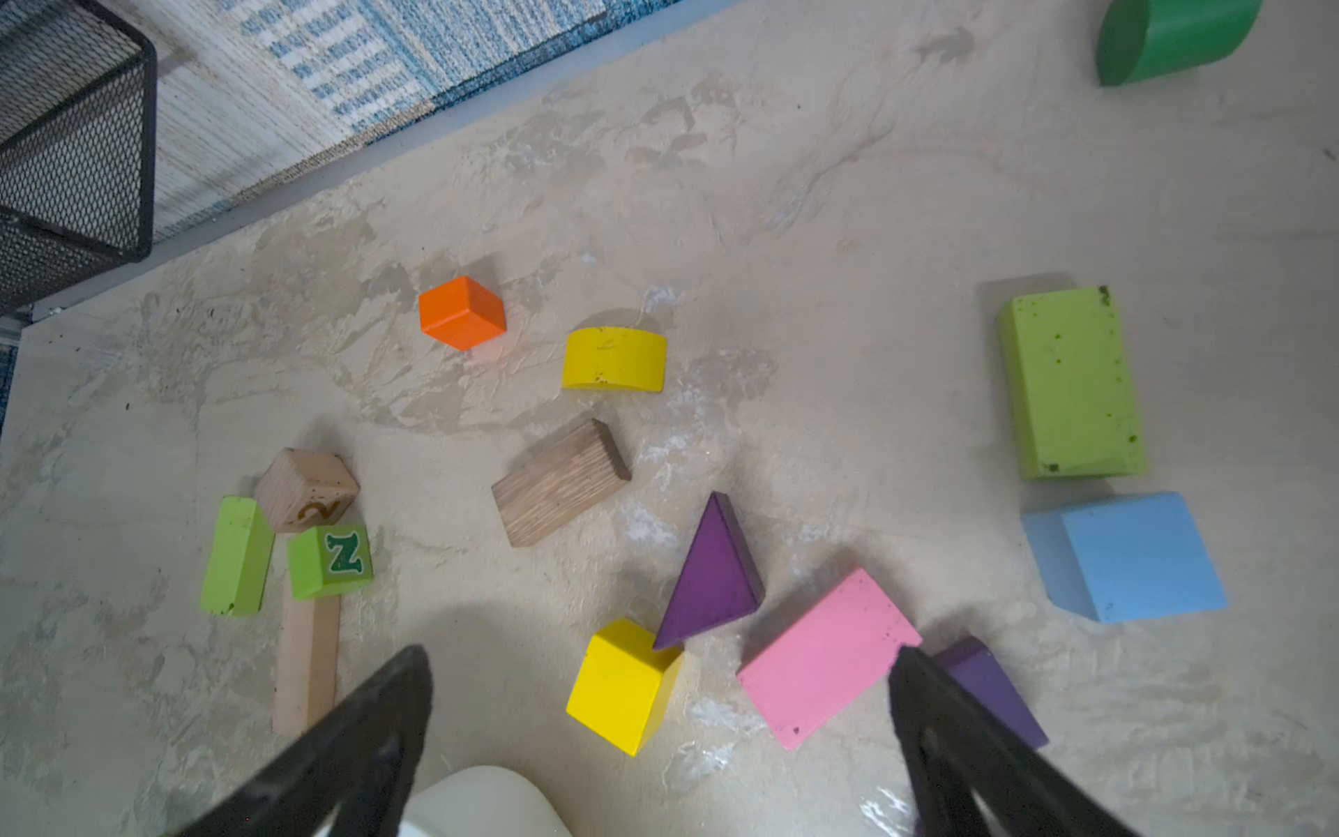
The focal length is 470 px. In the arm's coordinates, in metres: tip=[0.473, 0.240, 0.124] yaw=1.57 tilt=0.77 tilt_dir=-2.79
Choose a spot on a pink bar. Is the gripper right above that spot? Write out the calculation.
Pink bar: at (825, 656)
Going straight down, the gripper lands at: (734, 625)
Offset right in the picture ~ 0.030 m
Offset up in the picture ~ -0.011 m
Picture right, in the arm's axes = (cos(yaw), sin(yaw)) = (cos(1.57), sin(1.57)) = (0.001, 1.000)
Picture up, in the arm's axes = (-sin(yaw), cos(yaw)) = (-1.000, 0.001)
Move = offset right * picture right + offset up * picture up = 0.030 * (0.001, 1.000) + (-0.011) * (-1.000, 0.001) = (0.011, 0.030) m
Goal = tip + move = (0.473, 0.240) + (0.011, 0.030) = (0.484, 0.270) m
Length of the move = sqrt(0.011**2 + 0.030**2) = 0.032 m
Lined up (within 0.02 m)? 0.032 >= 0.02, so no
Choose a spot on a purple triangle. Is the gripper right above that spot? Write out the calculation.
Purple triangle: at (713, 572)
Going straight down, the gripper lands at: (734, 625)
Offset right in the picture ~ -0.006 m
Offset up in the picture ~ 0.016 m
Picture right, in the arm's axes = (cos(yaw), sin(yaw)) = (cos(1.57), sin(1.57)) = (0.001, 1.000)
Picture up, in the arm's axes = (-sin(yaw), cos(yaw)) = (-1.000, 0.001)
Move = offset right * picture right + offset up * picture up = -0.006 * (0.001, 1.000) + 0.016 * (-1.000, 0.001) = (-0.016, -0.006) m
Goal = tip + move = (0.473, 0.240) + (-0.016, -0.006) = (0.457, 0.234) m
Length of the move = sqrt((-0.016)**2 + (-0.006)**2) = 0.017 m
Lined up (within 0.02 m)? 0.017 < 0.02, so yes
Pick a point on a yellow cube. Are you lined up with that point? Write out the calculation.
Yellow cube: at (625, 684)
Going straight down, the gripper lands at: (734, 625)
Offset right in the picture ~ -0.041 m
Offset up in the picture ~ -0.021 m
Picture right, in the arm's axes = (cos(yaw), sin(yaw)) = (cos(1.57), sin(1.57)) = (0.001, 1.000)
Picture up, in the arm's axes = (-sin(yaw), cos(yaw)) = (-1.000, 0.001)
Move = offset right * picture right + offset up * picture up = -0.041 * (0.001, 1.000) + (-0.021) * (-1.000, 0.001) = (0.021, -0.041) m
Goal = tip + move = (0.473, 0.240) + (0.021, -0.041) = (0.494, 0.199) m
Length of the move = sqrt(0.021**2 + (-0.041)**2) = 0.046 m
Lined up (within 0.02 m)? 0.046 >= 0.02, so no
